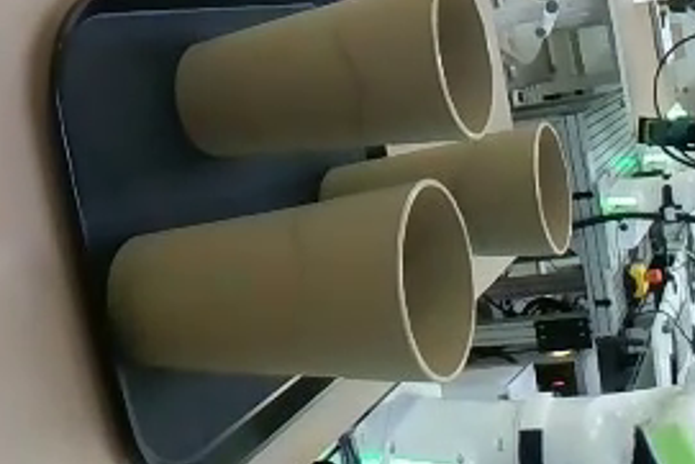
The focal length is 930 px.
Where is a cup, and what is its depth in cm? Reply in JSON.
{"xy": [344, 285], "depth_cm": 36.3}
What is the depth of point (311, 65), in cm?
45.2
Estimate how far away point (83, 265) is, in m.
0.418
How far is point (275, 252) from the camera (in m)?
0.382
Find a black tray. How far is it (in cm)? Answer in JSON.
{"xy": [134, 175], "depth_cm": 45.7}
